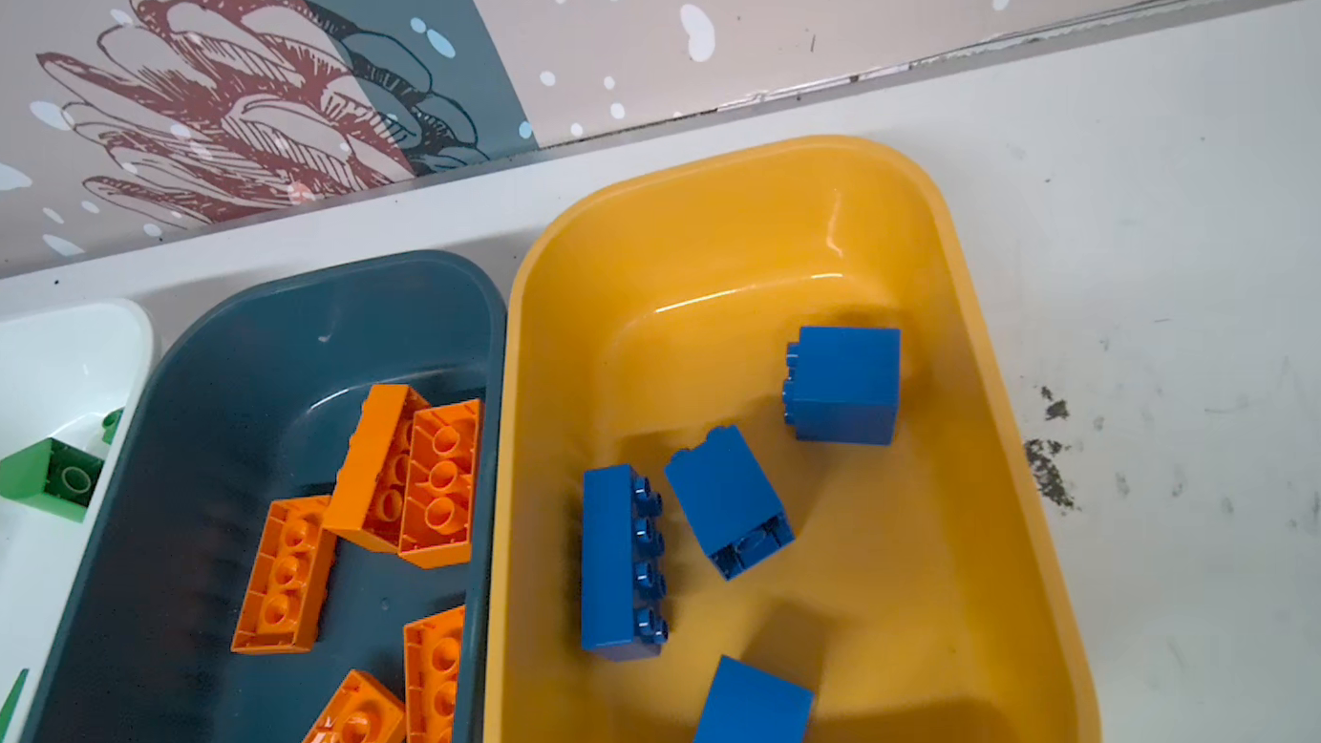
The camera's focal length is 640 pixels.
> A tally swapped the sizes of the two items. Which item, the blue lego at x=731, y=504 or the yellow tub at x=909, y=611, did it record as the large one?
the blue lego
> If a gripper is opened to exactly fit the blue lego at x=731, y=504 and then used on the yellow tub at x=909, y=611, would the opening be too wide or too narrow?
too narrow
> Does dragging the yellow tub at x=909, y=611 leftward take it away from the middle of the image?
no
